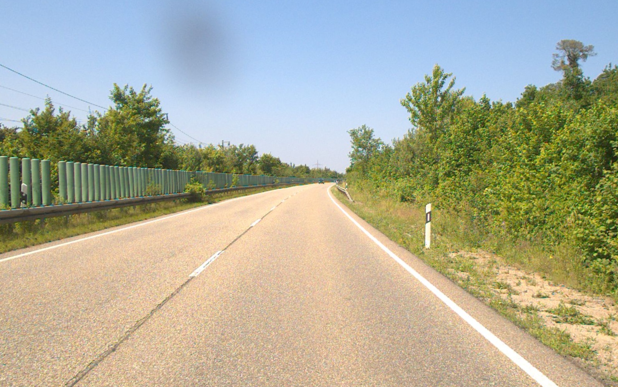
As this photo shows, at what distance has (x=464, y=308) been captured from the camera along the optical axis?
27.2ft

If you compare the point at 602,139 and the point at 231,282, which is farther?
the point at 602,139

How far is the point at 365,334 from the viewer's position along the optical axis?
684cm

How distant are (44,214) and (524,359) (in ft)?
48.5

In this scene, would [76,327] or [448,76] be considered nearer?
[76,327]

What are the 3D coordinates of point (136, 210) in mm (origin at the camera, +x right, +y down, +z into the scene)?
(-7215, 693, 28368)

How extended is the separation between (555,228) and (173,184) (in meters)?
25.1

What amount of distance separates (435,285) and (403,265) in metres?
2.32

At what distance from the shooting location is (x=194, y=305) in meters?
8.19

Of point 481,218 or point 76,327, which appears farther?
point 481,218

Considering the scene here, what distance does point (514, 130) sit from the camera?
70.5 feet

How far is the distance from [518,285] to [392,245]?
229 inches

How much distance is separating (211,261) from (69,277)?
2943mm

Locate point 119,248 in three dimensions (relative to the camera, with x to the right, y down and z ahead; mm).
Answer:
(-4051, 1127, 14535)

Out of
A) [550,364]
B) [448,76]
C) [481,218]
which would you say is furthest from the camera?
[448,76]

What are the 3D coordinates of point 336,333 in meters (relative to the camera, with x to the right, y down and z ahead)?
(0.28, 1.36, 6.90)

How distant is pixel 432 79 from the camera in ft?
105

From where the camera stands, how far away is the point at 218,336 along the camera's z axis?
6.71 meters

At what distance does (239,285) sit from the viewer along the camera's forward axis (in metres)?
9.79

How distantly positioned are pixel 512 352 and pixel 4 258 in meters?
9.77

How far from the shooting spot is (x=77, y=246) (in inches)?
582

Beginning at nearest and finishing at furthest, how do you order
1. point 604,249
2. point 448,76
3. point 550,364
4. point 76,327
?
1. point 550,364
2. point 76,327
3. point 604,249
4. point 448,76

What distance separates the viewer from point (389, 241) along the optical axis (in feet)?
58.3
